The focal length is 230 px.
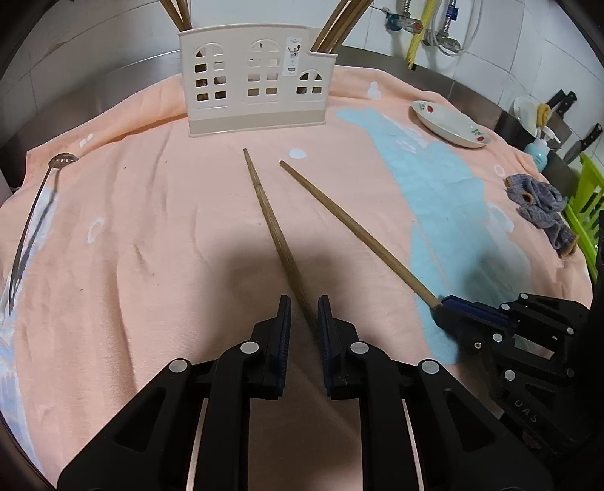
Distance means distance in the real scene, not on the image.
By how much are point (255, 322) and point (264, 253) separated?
48 mm

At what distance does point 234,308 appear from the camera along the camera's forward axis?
0.426 feet

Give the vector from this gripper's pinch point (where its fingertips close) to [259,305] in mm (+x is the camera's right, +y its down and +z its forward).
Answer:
(-26, 1, 2)

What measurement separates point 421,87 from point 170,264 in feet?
2.004

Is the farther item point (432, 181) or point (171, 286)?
point (432, 181)

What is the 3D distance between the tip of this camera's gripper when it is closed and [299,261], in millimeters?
34

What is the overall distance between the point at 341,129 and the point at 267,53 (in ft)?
0.487

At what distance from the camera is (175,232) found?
15.7 cm

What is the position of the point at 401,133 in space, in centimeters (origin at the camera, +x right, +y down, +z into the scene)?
(15.7, -17.9, 32.4)

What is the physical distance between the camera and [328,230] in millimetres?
175

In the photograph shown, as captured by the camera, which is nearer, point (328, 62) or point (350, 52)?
point (328, 62)

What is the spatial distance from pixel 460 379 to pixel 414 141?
332 millimetres

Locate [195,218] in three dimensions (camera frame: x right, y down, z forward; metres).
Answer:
(-0.085, -0.020, 0.167)

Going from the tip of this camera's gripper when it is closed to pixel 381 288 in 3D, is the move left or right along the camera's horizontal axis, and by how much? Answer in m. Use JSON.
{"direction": "right", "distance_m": 0.052}

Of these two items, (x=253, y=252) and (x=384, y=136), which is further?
(x=384, y=136)

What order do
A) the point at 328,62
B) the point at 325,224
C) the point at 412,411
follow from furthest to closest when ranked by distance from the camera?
the point at 328,62 → the point at 325,224 → the point at 412,411

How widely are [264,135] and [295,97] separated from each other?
6.6 cm

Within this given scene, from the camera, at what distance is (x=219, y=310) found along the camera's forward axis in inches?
5.01

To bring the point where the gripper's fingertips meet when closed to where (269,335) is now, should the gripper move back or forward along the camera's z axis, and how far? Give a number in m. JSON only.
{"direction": "back", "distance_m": 0.042}

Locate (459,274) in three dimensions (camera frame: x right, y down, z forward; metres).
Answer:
(0.131, 0.025, 0.164)

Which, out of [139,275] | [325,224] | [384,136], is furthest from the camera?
[384,136]

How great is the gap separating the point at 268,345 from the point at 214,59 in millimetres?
274

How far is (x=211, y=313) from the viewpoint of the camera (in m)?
0.126

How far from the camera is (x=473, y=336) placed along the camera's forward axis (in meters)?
0.105

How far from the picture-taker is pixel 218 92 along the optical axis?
217mm

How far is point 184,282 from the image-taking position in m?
0.134

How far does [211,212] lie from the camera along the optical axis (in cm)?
17.3
